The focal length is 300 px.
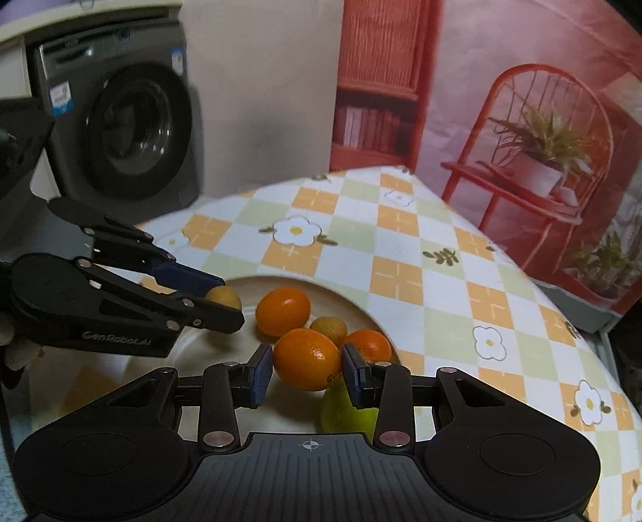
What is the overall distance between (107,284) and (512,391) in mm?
310

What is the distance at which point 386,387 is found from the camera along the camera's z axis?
0.082 m

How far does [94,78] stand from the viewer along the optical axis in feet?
1.714

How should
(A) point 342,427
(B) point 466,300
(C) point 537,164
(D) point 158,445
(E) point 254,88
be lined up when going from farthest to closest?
(E) point 254,88
(C) point 537,164
(B) point 466,300
(A) point 342,427
(D) point 158,445

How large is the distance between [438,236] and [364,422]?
0.279 metres

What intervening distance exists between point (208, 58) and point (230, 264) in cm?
102.0

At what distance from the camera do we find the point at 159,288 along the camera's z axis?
26.5cm

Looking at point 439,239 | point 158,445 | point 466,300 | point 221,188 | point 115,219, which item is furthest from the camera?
point 221,188

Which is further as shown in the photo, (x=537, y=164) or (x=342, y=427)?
(x=537, y=164)

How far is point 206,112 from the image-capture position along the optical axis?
3.315ft

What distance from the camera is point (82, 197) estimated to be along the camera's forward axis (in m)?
0.677

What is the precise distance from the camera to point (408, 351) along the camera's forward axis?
0.237m

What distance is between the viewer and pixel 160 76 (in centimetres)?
73.9

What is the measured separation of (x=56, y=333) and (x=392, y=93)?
69.7 cm

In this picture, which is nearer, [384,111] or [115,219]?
[115,219]

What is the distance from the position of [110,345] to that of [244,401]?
0.219 ft

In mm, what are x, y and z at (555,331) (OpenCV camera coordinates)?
(290, 59, 258)

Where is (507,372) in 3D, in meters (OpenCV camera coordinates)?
(0.185, 0.084, 0.223)

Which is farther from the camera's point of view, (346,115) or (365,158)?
(365,158)

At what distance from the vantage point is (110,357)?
0.209 meters

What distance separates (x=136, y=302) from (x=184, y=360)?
92 mm

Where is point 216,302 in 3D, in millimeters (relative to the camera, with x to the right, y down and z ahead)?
(-57, 14, 182)

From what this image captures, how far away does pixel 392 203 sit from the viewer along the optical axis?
1.310 ft
